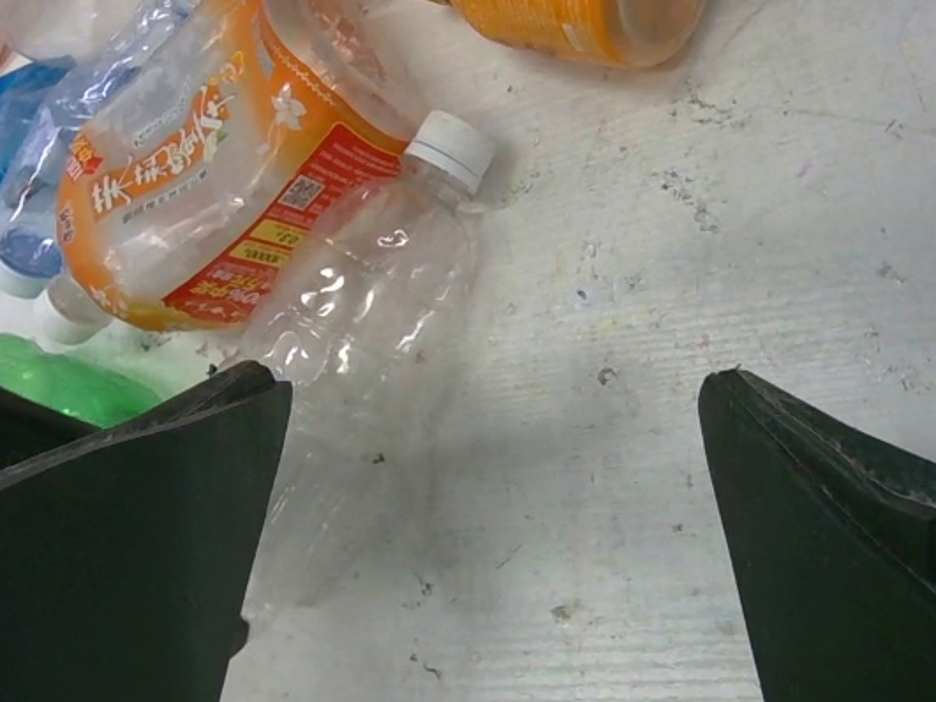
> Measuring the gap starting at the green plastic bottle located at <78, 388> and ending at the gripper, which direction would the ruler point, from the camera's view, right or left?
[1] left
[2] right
2
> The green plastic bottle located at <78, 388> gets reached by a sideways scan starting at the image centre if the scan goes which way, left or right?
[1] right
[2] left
2
